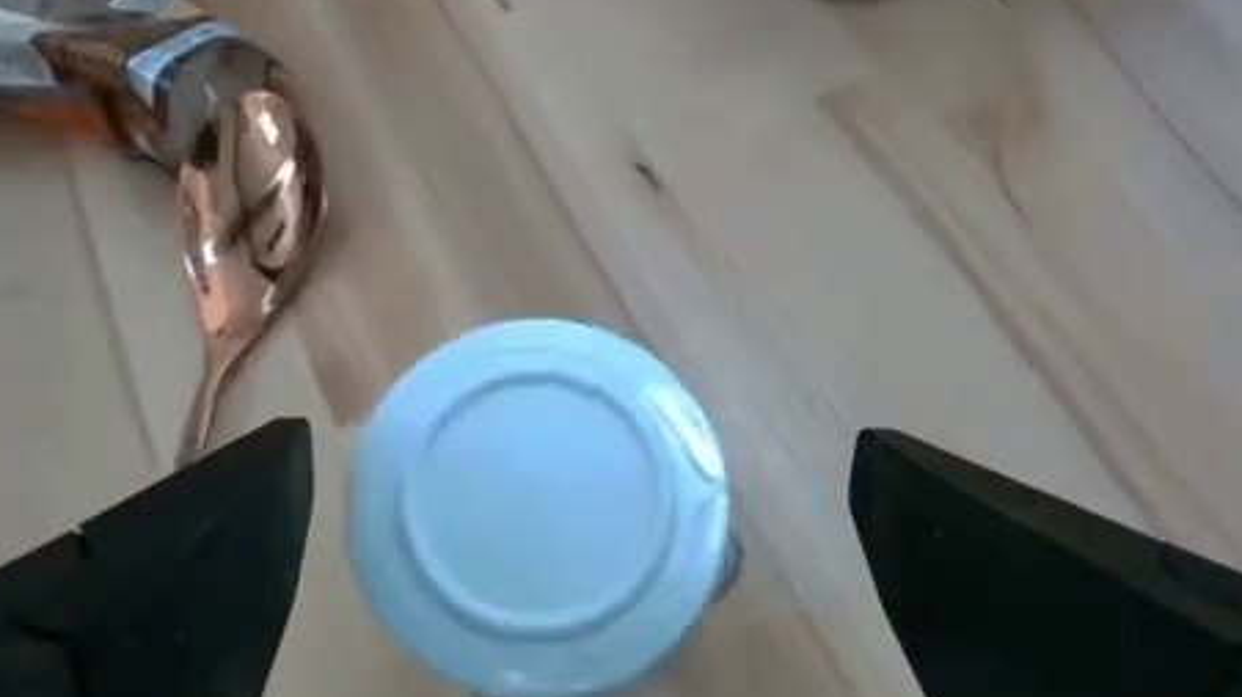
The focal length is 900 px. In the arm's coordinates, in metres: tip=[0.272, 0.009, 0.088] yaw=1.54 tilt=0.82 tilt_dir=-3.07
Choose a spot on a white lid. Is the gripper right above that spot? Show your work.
White lid: at (538, 511)
Going straight down, the gripper lands at: (591, 463)
Gap right in the picture ≈ -0.007 m
Gap up in the picture ≈ -0.005 m
Picture right, in the arm's axes = (cos(yaw), sin(yaw)) = (cos(1.54), sin(1.54)) = (0.031, 1.000)
Picture up, in the arm's axes = (-sin(yaw), cos(yaw)) = (-1.000, 0.031)
Move = gap right · picture right + gap up · picture up = -0.007 · (0.031, 1.000) + (-0.005) · (-1.000, 0.031) = (0.005, -0.007) m
New position = tip + move = (0.272, 0.009) + (0.005, -0.007) = (0.277, 0.002) m
Length of the move = √(0.005² + (-0.007)²) = 0.009 m
Lined up (within 0.02 m)? 0.009 < 0.02, so yes
